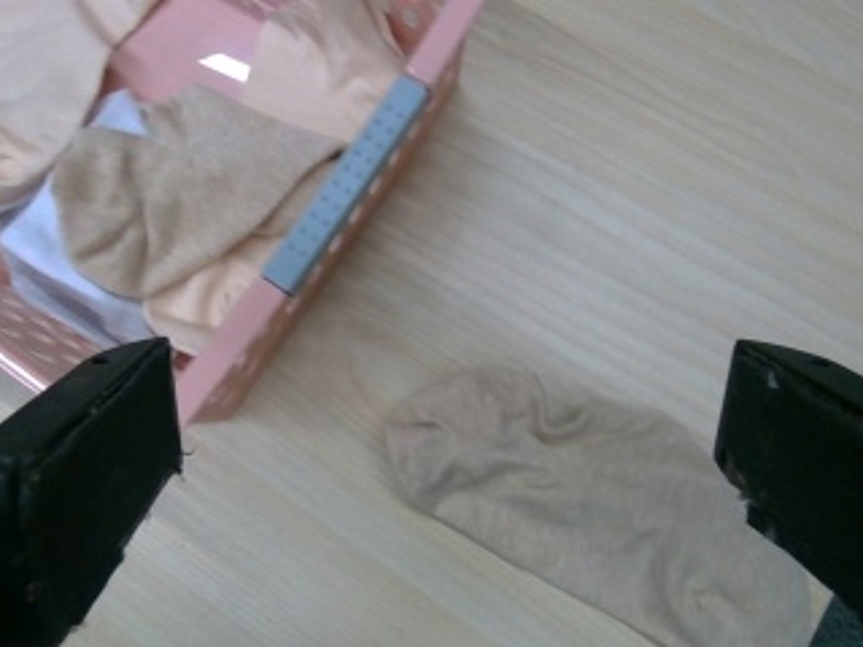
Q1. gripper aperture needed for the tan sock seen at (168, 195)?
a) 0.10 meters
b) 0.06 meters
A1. a

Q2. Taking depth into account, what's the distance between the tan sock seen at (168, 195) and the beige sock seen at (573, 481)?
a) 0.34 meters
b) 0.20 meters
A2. b

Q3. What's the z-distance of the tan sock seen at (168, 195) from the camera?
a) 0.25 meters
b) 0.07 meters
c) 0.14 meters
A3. a

